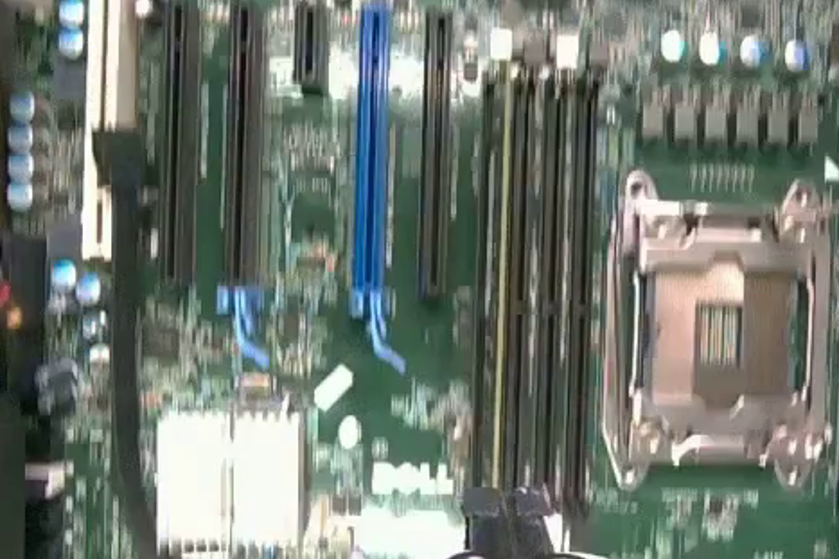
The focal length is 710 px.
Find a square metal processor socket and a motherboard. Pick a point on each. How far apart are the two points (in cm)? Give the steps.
Square metal processor socket: at (717, 306), depth ~ 23.4 cm
Motherboard: at (502, 155), depth ~ 23.1 cm
Gap in the image plane ~ 8.7 cm
Depth gap = 23.4 - 23.1 = 0.3 cm
Distance = sqrt(gap in the image plane**2 + depth gap**2) = sqrt(8.7**2 + 0.3**2) = 8.7 cm
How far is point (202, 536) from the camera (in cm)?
22.1
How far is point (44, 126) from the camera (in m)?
0.225
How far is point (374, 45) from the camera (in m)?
0.224
